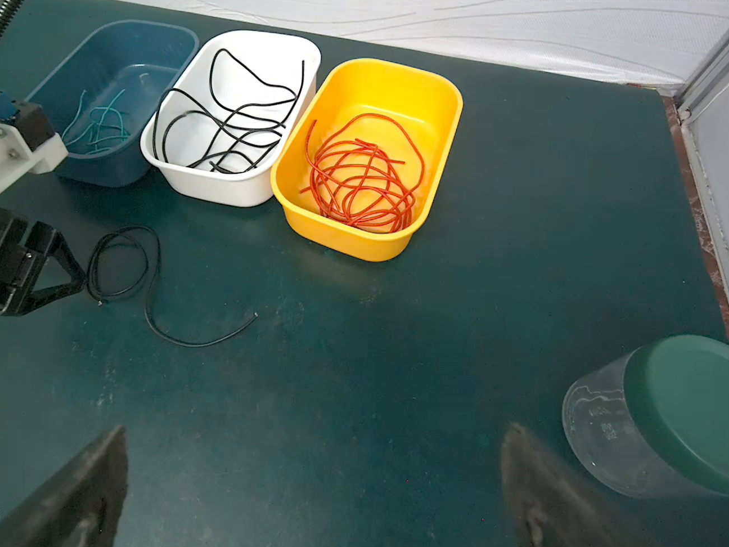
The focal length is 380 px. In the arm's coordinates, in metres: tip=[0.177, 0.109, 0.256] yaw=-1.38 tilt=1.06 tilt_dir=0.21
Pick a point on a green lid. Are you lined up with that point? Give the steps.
Green lid: at (714, 415)
Where the gripper would land if it went straight down: (322, 489)
Offset right in the picture ≈ 0.226 m
Offset up in the picture ≈ 0.027 m
Picture right, in the arm's axes = (cos(yaw), sin(yaw)) = (cos(-1.38), sin(-1.38)) = (0.190, -0.982)
Picture up, in the arm's axes = (-sin(yaw), cos(yaw)) = (0.982, 0.190)
Move = offset right × picture right + offset up × picture up = 0.226 × (0.190, -0.982) + 0.027 × (0.982, 0.190) = (0.069, -0.217) m
Target = tip + move = (0.177, 0.109) + (0.069, -0.217) = (0.246, -0.108) m
Length of the move = √(0.069² + (-0.217)²) = 0.228 m
Lined up (within 0.02 m)? 0.228 ≥ 0.02, so no
